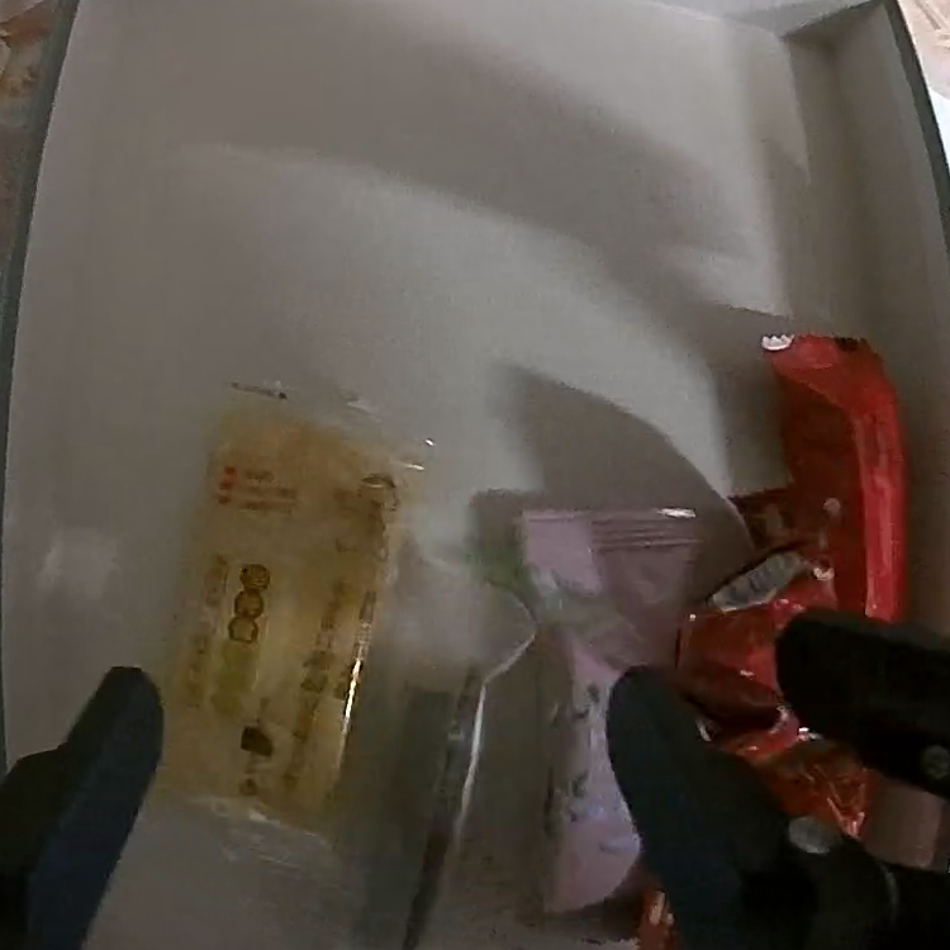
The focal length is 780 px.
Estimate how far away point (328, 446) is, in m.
0.153
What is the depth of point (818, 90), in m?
0.182
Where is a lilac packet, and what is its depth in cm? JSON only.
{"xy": [608, 579], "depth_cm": 15.9}
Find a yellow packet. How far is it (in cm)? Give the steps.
Pixel: (285, 574)
Opposite edges: (231, 805), (321, 422)
Size in the image = sqrt((321 - 231)^2 + (805 - 422)^2) = 393 px
Real size ≈ 8.0 cm
Distance from the camera = focal length * real size / size in the image = 780 * 8.0 / 393 = 15.9 cm
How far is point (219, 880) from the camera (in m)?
0.160
